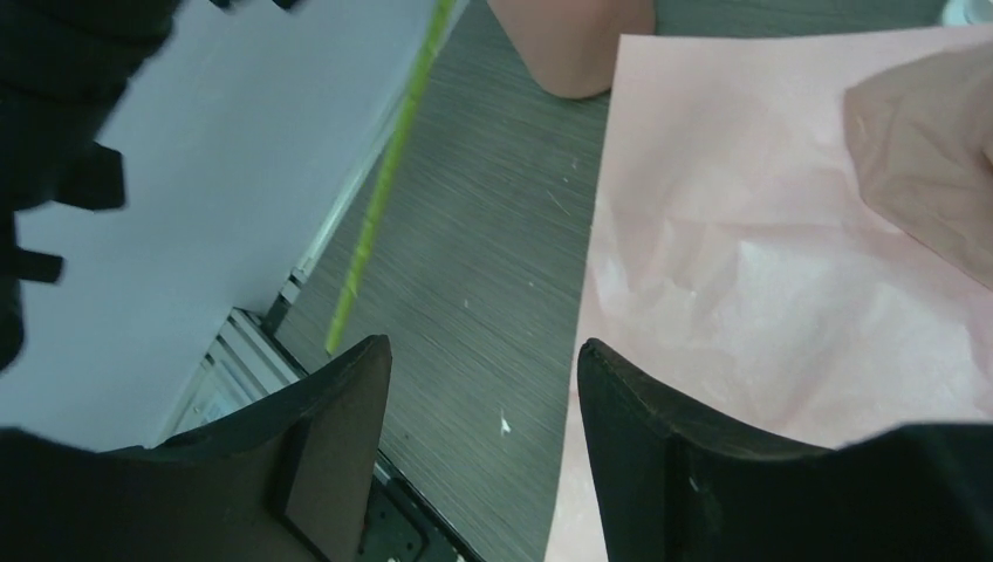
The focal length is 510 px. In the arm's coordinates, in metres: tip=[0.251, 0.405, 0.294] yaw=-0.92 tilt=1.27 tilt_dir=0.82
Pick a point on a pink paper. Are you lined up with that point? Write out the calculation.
Pink paper: at (764, 293)
Going straight down, the gripper lands at: (667, 422)
Error right in the picture: about 0.079 m
Error up in the picture: about 0.078 m
Picture right, in the arm's axes = (cos(yaw), sin(yaw)) = (cos(-0.92), sin(-0.92)) = (0.606, -0.796)
Picture up, in the arm's axes = (-sin(yaw), cos(yaw)) = (0.796, 0.606)
Move = error right * picture right + error up * picture up = 0.079 * (0.606, -0.796) + 0.078 * (0.796, 0.606) = (0.110, -0.016) m
Target = tip + move = (0.251, 0.405) + (0.110, -0.016) = (0.361, 0.389) m
Distance to move = sqrt(0.110^2 + (-0.016)^2) = 0.111 m
Lined up (within 0.02 m)? 0.111 >= 0.02, so no
